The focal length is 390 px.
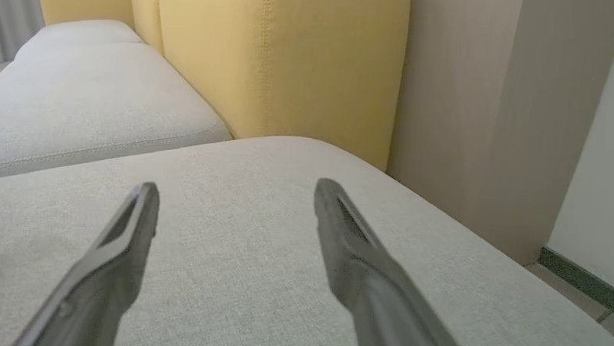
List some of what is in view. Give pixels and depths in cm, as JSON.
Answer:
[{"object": "yellow back cushion", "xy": [277, 29], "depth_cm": 61.8}]

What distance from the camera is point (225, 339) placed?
0.793 ft

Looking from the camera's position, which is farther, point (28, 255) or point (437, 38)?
point (437, 38)

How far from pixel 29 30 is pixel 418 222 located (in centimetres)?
369.0

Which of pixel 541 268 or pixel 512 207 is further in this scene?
pixel 541 268

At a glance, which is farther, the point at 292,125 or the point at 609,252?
the point at 609,252

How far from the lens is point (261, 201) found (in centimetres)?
38.5

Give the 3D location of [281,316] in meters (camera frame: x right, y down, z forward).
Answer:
(-0.018, 0.097, 0.264)

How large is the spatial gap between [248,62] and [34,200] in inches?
16.51

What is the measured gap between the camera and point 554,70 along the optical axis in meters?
0.66

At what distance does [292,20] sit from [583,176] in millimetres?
616

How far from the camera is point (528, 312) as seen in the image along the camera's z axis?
305mm

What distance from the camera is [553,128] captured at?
72.2cm

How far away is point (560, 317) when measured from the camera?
0.31 meters

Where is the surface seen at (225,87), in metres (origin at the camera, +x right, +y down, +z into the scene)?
(-0.163, -0.173, 0.761)

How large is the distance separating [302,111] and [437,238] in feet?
1.25

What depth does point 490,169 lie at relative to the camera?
2.268 feet

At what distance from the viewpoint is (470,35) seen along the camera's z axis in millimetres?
649
